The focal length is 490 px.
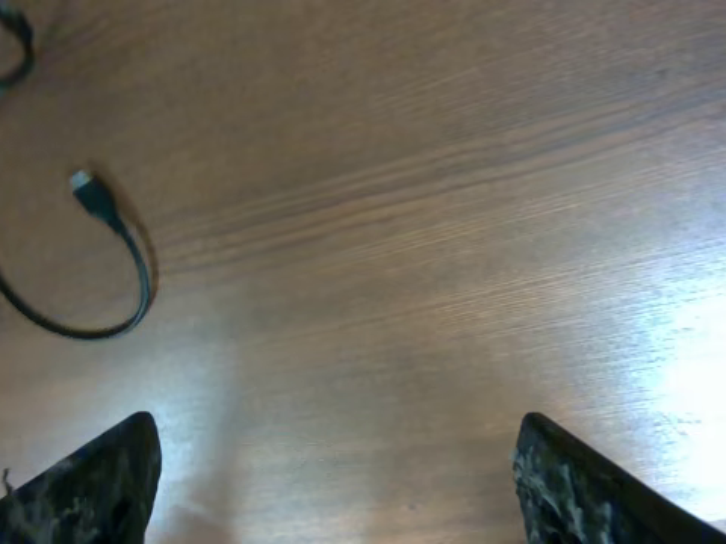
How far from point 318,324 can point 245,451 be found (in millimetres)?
138

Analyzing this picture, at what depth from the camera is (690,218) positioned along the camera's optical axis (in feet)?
0.99

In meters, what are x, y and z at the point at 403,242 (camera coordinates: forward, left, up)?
(0.332, -0.026, 0.020)

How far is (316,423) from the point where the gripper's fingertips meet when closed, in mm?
307

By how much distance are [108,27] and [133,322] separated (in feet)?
0.70

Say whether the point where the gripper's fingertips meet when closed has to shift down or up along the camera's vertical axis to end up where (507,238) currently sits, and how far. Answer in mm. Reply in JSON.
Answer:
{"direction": "up", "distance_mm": 56}

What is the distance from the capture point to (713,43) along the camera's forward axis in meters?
0.27

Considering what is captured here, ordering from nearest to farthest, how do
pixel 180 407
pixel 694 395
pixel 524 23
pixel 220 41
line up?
pixel 524 23 → pixel 220 41 → pixel 694 395 → pixel 180 407

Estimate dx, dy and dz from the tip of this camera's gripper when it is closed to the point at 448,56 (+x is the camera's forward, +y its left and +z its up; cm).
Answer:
(19.8, -5.6, 16.2)

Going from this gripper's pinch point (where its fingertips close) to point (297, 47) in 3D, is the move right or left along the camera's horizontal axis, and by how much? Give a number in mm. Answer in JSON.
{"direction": "left", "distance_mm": 36}

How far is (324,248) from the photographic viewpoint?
34.1 cm

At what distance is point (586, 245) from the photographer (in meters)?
0.32

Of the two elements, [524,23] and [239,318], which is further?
[239,318]

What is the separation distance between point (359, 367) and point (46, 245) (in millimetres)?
266

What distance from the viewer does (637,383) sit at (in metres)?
0.34

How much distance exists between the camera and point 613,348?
334 mm

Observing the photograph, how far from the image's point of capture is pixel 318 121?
315mm

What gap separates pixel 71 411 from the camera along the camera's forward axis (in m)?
0.42

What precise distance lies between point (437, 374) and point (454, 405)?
0.03 m

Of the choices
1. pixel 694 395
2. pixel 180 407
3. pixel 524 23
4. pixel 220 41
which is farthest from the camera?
pixel 180 407

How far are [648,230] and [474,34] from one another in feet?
0.52

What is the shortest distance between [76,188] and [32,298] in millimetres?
115

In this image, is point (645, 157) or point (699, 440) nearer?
point (645, 157)

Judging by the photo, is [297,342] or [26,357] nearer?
[297,342]

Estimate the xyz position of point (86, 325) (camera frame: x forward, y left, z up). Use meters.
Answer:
(0.392, 0.228, -0.044)

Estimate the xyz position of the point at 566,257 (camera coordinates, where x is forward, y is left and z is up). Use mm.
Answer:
(320, -129, 9)

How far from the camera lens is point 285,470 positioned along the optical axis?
1.334ft
